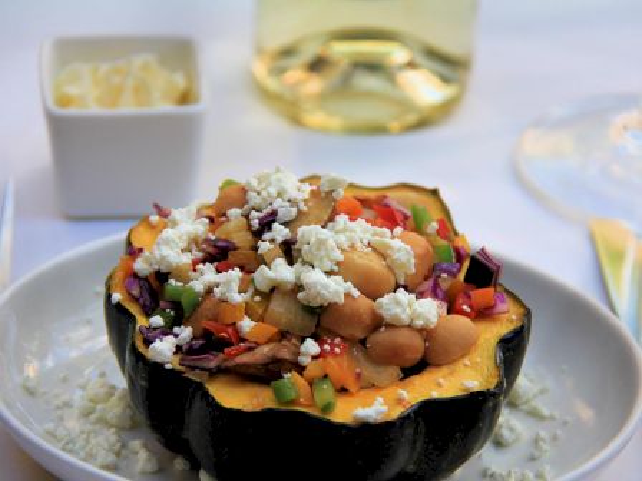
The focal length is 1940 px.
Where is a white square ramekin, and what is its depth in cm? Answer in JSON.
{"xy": [123, 135], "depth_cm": 74.8}
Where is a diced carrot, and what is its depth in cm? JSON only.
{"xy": [343, 372], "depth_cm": 55.3}
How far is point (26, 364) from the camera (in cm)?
61.8
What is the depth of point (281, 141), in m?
0.84
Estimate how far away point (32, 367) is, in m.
0.62
